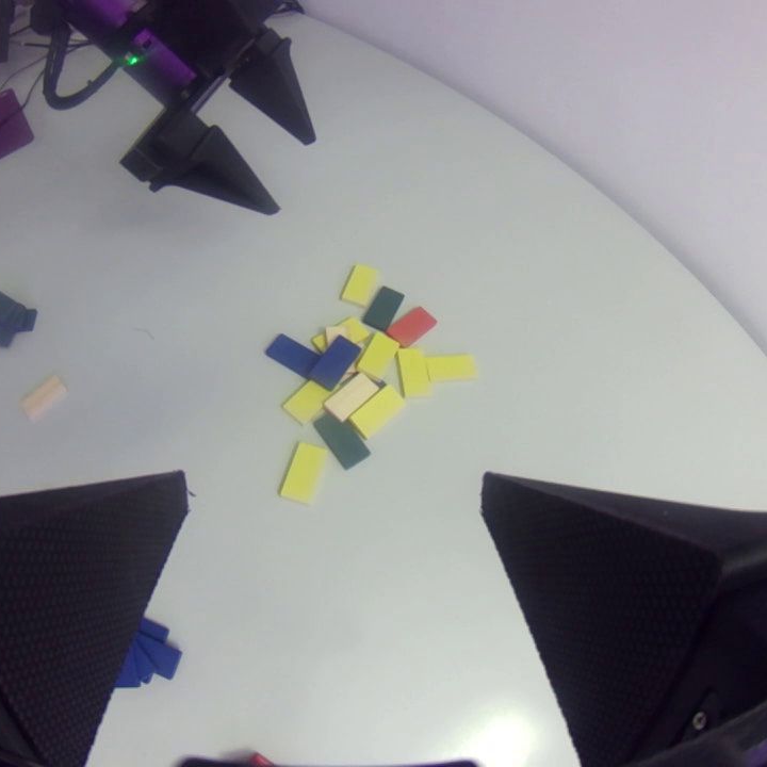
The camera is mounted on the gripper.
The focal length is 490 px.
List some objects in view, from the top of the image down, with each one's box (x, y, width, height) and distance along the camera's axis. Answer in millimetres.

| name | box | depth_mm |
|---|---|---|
| yellow block | [341, 264, 37, 42] | 415 |
| red block | [387, 307, 50, 40] | 396 |
| yellow block | [358, 332, 41, 47] | 379 |
| blue block | [265, 334, 55, 44] | 374 |
| blue block | [308, 337, 53, 52] | 360 |
| yellow block | [396, 348, 34, 49] | 373 |
| yellow block | [426, 355, 51, 27] | 382 |
| yellow block | [324, 374, 54, 47] | 354 |
| yellow block | [282, 380, 48, 45] | 355 |
| yellow block | [349, 386, 56, 53] | 351 |
| dark green block | [314, 412, 57, 58] | 341 |
| yellow block | [279, 442, 48, 61] | 324 |
| blue block | [138, 636, 43, 43] | 245 |

